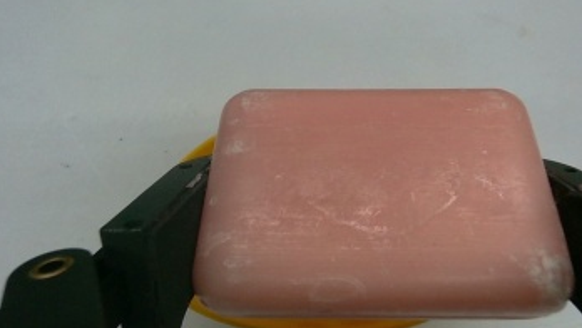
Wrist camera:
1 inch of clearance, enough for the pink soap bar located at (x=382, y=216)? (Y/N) N.
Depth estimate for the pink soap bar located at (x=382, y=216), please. 7.1 centimeters.
